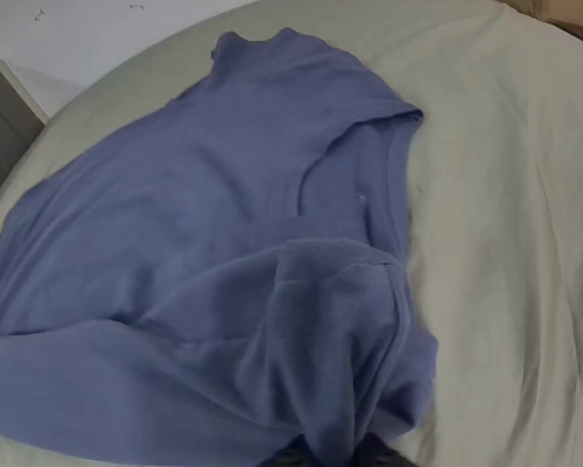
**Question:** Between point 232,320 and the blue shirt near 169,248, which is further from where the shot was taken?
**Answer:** I think the blue shirt near 169,248.

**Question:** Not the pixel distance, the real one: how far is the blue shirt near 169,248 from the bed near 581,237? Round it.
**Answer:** Looks like 10 inches.

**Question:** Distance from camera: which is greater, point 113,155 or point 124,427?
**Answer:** point 113,155

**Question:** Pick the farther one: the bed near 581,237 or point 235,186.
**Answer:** Farther: point 235,186

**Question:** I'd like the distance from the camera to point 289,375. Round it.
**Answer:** 5 inches from the camera.

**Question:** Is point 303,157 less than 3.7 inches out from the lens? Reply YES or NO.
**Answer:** NO

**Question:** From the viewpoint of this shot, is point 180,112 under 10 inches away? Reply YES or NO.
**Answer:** NO

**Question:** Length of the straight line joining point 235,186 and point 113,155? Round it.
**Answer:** Best guess: 9 inches.

